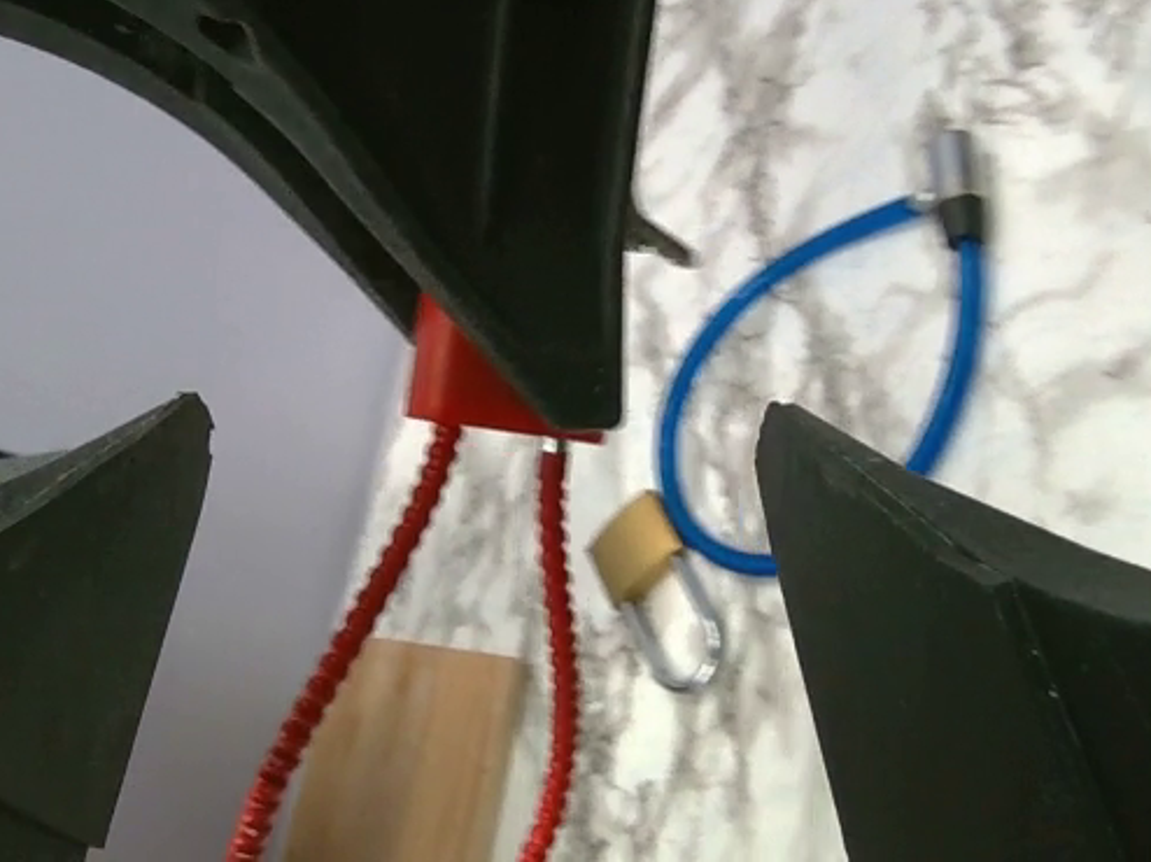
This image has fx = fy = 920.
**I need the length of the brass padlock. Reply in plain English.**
I'd guess 10.7 cm.

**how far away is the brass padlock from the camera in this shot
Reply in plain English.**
It's 51.8 cm away.

